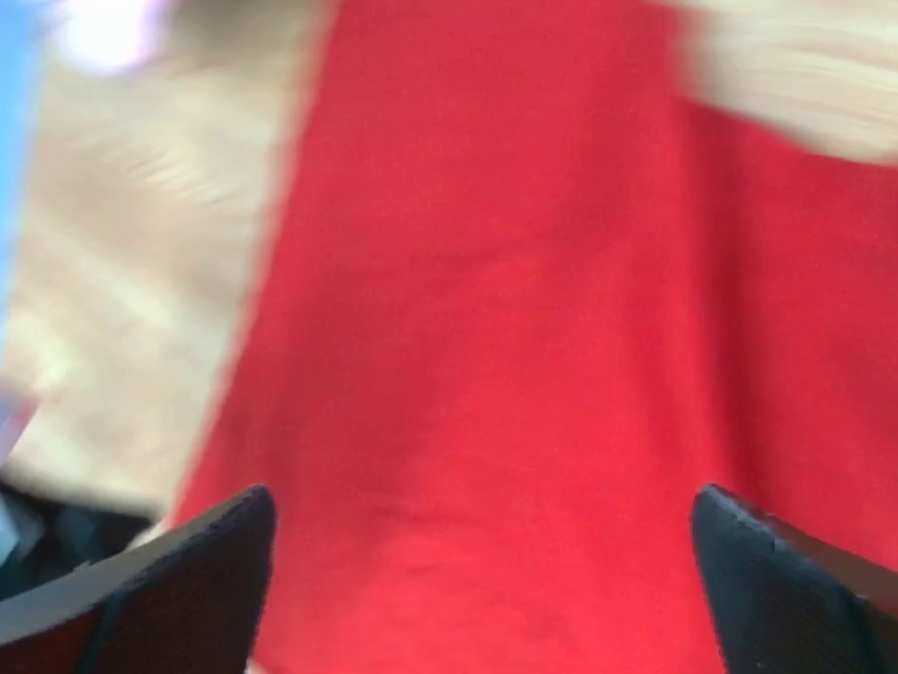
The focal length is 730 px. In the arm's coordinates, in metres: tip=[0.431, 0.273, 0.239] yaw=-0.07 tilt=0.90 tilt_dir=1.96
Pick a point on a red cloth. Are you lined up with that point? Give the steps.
Red cloth: at (566, 297)
Going straight down, the gripper lands at: (714, 413)
Gap right in the picture ≈ -0.074 m
Gap up in the picture ≈ 0.056 m
Picture right, in the arm's axes = (cos(yaw), sin(yaw)) = (cos(-0.07), sin(-0.07)) = (0.998, -0.070)
Picture up, in the arm's axes = (-sin(yaw), cos(yaw)) = (0.070, 0.998)
Move = gap right × picture right + gap up × picture up = -0.074 × (0.998, -0.070) + 0.056 × (0.070, 0.998) = (-0.070, 0.061) m
New position = tip + move = (0.431, 0.273) + (-0.070, 0.061) = (0.361, 0.334) m
Length of the move = √((-0.070)² + 0.061²) = 0.093 m
Lined up (within 0.02 m)? 0.093 ≥ 0.02, so no
